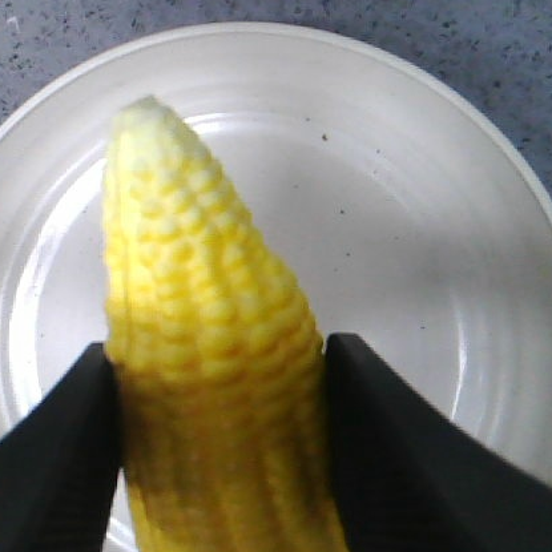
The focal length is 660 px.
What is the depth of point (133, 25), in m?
0.220
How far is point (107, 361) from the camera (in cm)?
10.8
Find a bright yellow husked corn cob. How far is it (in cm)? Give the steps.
Position in the image: (214, 345)
Edges: (106, 348), (315, 322)
Span in pixels = sqrt((315 - 106)^2 + (348 - 322)^2) = 211 px
Actual span ≈ 3.8 cm
Depth = focal length * actual span / span in pixels = 660 * 3.8 / 211 = 11.9 cm
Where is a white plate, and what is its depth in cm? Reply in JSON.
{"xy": [424, 238], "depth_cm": 20.3}
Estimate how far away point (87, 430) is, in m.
0.090
